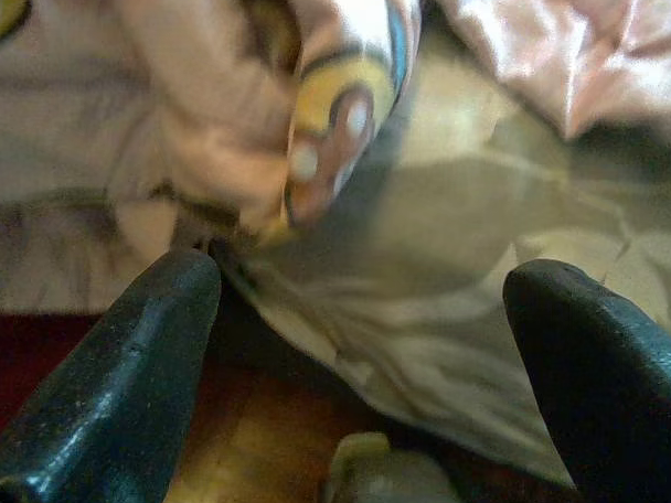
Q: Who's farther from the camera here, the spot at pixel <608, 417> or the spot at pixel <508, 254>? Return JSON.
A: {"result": "spot at pixel <508, 254>"}
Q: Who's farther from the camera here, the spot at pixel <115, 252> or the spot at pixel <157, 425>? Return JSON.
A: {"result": "spot at pixel <115, 252>"}
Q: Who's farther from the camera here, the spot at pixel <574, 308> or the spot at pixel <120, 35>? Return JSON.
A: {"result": "spot at pixel <120, 35>"}
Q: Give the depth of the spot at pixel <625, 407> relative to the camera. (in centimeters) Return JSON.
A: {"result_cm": 6.4}
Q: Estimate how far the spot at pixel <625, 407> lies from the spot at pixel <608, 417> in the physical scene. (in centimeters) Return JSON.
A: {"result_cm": 0.5}
